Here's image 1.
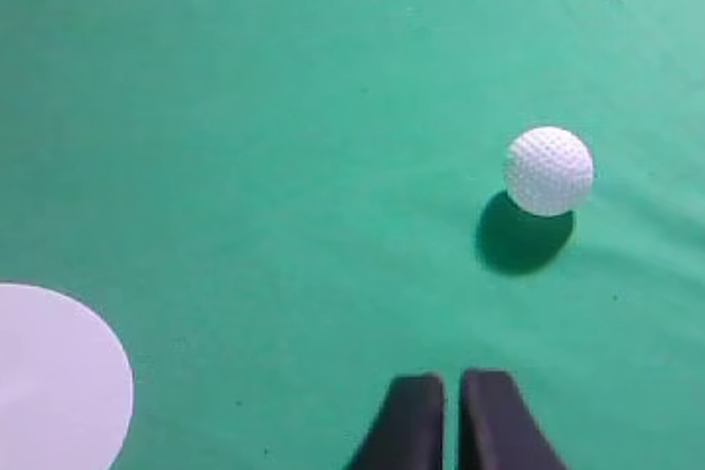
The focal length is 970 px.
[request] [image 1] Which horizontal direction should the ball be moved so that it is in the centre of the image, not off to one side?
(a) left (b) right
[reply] (a)
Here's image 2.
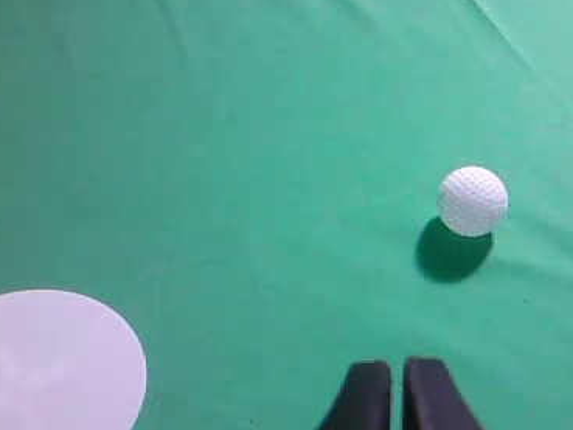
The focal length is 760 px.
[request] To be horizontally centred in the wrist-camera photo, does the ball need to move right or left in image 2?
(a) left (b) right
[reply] (a)
